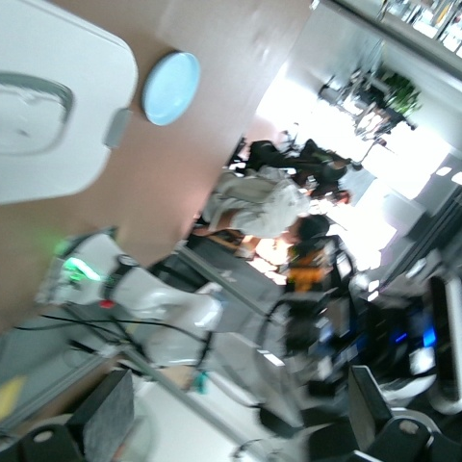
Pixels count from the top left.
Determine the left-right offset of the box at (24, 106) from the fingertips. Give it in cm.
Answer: Left: 25.9cm
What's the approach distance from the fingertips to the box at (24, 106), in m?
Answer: 0.263m
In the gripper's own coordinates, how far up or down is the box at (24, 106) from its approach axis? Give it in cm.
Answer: Up: 18.3cm
